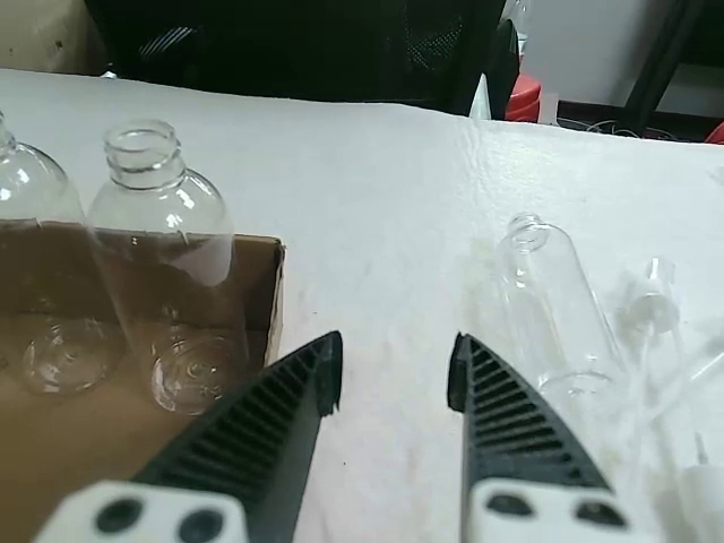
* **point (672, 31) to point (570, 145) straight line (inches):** 63.6
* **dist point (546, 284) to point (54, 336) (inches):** 9.7
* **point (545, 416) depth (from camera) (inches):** 3.7
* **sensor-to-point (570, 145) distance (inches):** 16.3
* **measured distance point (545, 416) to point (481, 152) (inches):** 12.8
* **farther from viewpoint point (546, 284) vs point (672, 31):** point (672, 31)
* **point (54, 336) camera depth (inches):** 8.8
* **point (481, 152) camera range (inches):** 15.4
